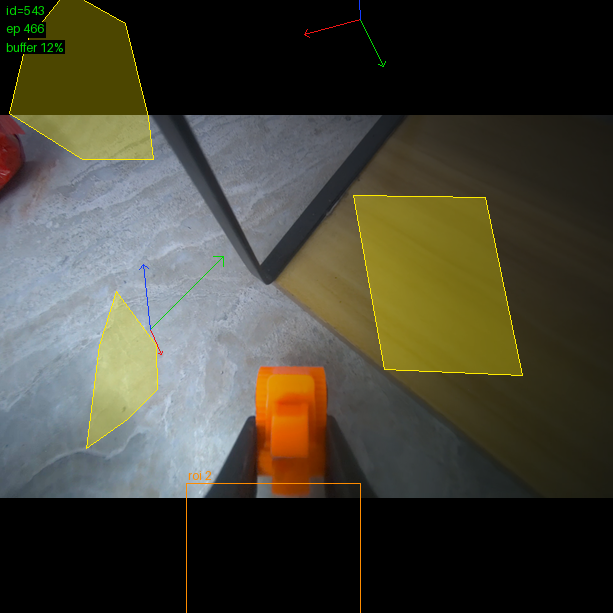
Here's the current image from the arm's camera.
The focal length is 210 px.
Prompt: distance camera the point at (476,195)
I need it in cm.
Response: 13 cm

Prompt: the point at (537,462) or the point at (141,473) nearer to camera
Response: the point at (537,462)

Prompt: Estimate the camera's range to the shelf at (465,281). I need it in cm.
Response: 11 cm

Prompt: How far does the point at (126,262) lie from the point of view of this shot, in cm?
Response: 16 cm

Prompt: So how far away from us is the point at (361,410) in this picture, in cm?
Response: 11 cm

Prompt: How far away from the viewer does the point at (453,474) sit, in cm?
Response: 10 cm

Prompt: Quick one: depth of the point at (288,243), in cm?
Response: 13 cm

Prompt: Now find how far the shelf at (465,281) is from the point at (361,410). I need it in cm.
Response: 8 cm

